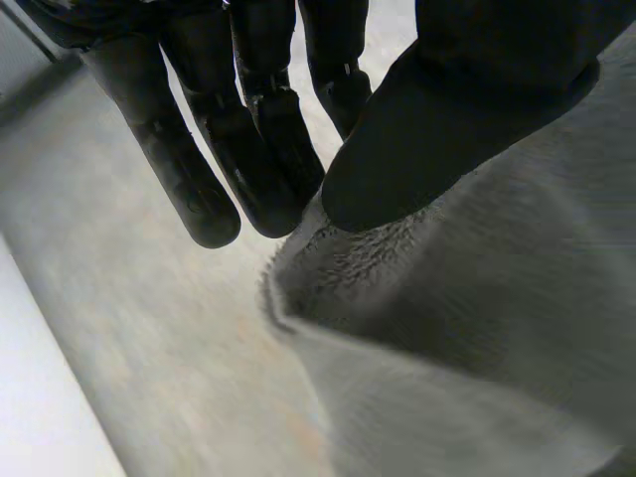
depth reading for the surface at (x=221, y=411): 22.8in
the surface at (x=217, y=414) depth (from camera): 22.8in
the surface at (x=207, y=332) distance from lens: 25.6in
